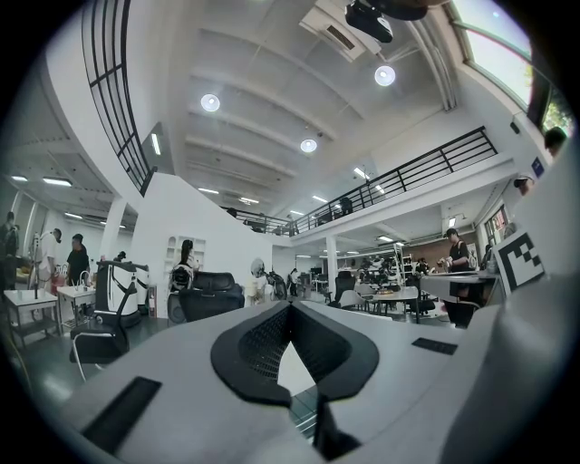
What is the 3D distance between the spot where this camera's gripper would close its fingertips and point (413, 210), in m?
3.925

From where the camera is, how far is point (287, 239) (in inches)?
270.43

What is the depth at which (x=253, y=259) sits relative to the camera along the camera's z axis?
410.4 cm

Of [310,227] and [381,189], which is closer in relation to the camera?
[381,189]

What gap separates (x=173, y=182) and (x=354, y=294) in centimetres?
548.9

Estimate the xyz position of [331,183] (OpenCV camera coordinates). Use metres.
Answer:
(2.035, -2.470, 6.556)

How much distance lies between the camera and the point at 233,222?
4052 mm

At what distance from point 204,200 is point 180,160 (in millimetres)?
3558

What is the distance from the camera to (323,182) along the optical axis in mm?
6052

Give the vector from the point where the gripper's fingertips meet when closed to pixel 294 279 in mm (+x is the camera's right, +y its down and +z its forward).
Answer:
(224, 2601, 7353)

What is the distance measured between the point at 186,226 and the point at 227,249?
1331 millimetres

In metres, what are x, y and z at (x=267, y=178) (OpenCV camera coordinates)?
(-1.267, -2.995, 7.204)

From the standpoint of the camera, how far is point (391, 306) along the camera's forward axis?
11.098 ft

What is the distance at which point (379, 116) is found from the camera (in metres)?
3.414

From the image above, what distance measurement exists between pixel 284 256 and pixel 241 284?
4100mm

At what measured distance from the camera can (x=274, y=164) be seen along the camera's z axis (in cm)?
642.0

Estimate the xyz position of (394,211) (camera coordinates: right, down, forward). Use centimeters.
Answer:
(266.2, -53.4, 301.5)

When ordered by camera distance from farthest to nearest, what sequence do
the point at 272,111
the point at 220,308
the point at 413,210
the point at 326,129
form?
the point at 326,129, the point at 272,111, the point at 413,210, the point at 220,308

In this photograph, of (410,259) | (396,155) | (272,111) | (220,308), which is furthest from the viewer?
(410,259)

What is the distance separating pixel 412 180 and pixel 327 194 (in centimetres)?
496.5

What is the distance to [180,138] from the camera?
155.59 inches

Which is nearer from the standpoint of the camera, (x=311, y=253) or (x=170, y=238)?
(x=170, y=238)

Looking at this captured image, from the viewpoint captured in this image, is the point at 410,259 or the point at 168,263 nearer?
the point at 168,263

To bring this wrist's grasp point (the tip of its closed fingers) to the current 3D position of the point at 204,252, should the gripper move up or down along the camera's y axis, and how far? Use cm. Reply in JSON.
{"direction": "down", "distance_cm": 48.2}

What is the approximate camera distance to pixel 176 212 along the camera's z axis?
3.117 m

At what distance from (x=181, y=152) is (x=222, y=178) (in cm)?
254.9

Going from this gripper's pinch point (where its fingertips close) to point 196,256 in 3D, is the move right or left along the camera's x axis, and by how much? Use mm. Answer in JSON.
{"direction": "left", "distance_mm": 2475}
